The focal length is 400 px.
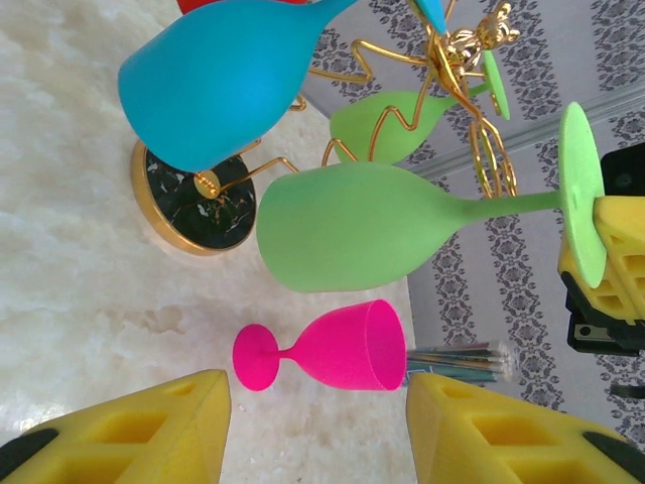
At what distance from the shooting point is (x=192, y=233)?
0.40m

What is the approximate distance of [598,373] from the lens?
0.69 meters

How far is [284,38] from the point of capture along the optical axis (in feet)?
0.66

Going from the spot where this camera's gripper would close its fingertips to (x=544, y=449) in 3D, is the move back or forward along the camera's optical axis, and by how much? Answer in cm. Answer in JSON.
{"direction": "back", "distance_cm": 3.5}

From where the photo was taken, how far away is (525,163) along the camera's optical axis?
86.1 cm

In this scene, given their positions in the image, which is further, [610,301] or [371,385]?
[371,385]

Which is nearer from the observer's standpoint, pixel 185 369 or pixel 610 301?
pixel 610 301

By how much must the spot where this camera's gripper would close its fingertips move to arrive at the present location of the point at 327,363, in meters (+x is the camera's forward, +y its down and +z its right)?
(0.269, 0.074, 0.009)

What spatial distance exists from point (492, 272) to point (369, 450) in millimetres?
459

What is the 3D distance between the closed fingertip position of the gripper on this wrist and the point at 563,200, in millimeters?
107

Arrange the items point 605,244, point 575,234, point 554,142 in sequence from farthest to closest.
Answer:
point 554,142
point 605,244
point 575,234

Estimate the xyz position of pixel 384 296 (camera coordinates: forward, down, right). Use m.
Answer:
(0.761, 0.099, 0.132)

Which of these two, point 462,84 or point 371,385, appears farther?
point 371,385

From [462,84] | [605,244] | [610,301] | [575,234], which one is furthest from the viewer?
[462,84]

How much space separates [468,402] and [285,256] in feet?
0.58

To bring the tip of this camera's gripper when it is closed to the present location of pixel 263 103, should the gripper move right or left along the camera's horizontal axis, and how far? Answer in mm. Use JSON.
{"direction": "left", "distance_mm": 29}

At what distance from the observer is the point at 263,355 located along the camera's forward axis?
46.2cm

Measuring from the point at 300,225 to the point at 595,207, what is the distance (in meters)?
0.14

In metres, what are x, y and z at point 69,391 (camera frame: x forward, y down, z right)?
(0.294, 0.110, -0.185)

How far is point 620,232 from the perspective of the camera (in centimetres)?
17.0

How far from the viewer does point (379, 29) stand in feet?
2.06

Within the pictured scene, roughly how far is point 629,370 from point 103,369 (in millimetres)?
789

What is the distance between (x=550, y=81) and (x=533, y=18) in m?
0.17

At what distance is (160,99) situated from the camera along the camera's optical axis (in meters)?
0.21

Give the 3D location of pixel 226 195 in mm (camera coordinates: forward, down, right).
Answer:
(454, -57, -102)

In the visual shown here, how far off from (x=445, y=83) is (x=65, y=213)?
0.31 metres

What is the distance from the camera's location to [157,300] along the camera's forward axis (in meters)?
0.37
